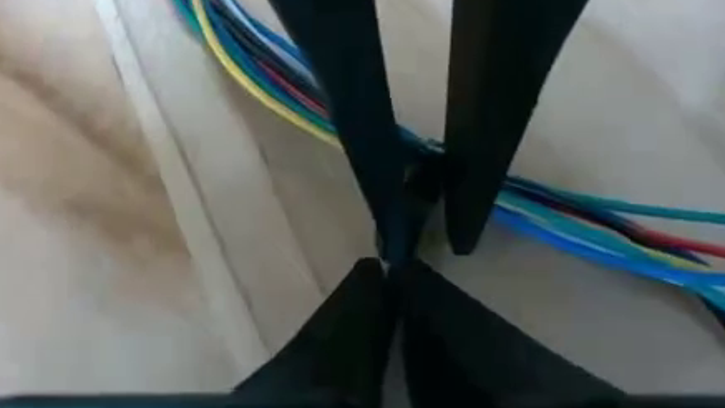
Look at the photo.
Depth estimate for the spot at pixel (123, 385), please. 4.2 inches
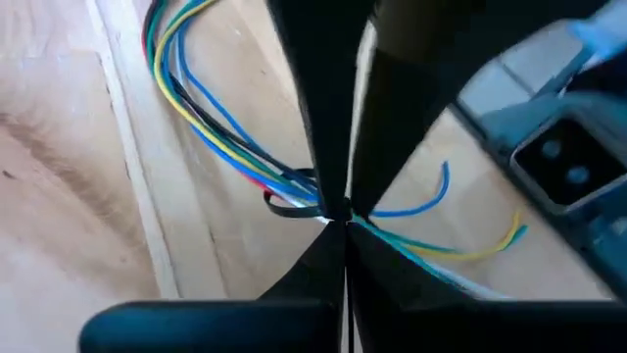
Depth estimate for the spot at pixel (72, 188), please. 5.2 inches
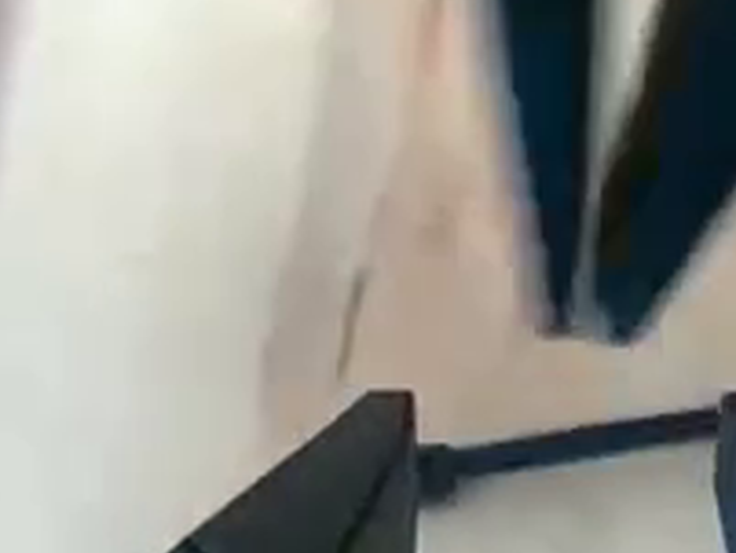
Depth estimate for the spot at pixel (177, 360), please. 7.5 inches
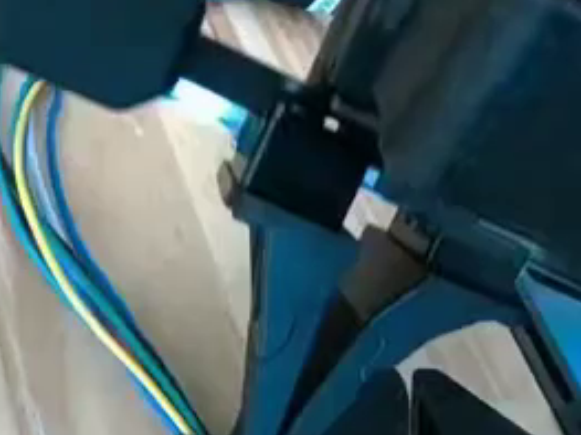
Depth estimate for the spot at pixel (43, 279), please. 8.4 inches
